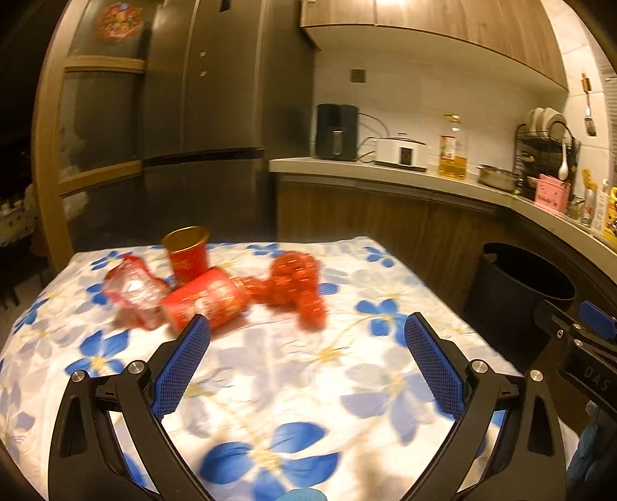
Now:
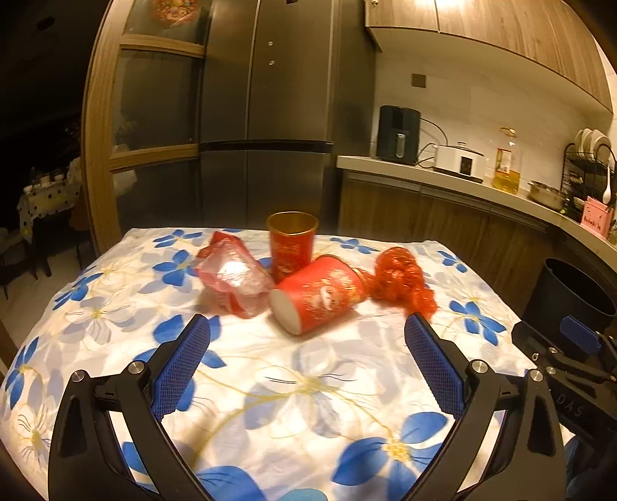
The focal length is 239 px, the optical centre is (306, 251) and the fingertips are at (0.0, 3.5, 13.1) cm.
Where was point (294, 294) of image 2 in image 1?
[172, 307]
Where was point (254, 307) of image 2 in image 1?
[154, 320]
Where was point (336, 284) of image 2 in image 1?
[213, 296]
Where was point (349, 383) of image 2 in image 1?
[225, 389]
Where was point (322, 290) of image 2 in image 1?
[197, 301]
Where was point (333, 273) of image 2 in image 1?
[212, 284]
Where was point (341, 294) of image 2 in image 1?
[217, 304]
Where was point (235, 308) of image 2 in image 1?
[140, 322]
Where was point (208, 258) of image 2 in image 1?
[112, 279]
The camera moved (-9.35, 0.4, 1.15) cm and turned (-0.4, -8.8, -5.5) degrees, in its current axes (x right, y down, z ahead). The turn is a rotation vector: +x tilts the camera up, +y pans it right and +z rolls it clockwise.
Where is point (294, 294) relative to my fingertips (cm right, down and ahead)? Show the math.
Same point in image 1: (172, 307)
Lens distortion: too large to triangulate
Depth ≈ 21.4 cm
Right of the camera = (x - centre x) × depth / focal length = (294 - 306) × 21.4 / 239 = -1.1 cm
Down from the camera = (y - centre y) × depth / focal length = (294 - 251) × 21.4 / 239 = 3.9 cm
Offset = (right, down, depth) - fingertips = (-1.1, 3.9, 21.4) - (0.0, 3.5, 13.1) = (-1.1, 0.4, 8.3) cm
Between the fingers? no
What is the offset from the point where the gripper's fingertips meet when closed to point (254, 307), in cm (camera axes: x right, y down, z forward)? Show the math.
Same point in image 1: (154, 320)
Lens distortion: too large to triangulate
Depth ≈ 24.7 cm
Right of the camera ≈ -5.6 cm
Down from the camera ≈ 6.0 cm
Offset = (right, down, depth) - fingertips = (-5.6, 6.0, 24.7) - (0.0, 3.5, 13.1) = (-5.6, 2.5, 11.6) cm
Between the fingers? no
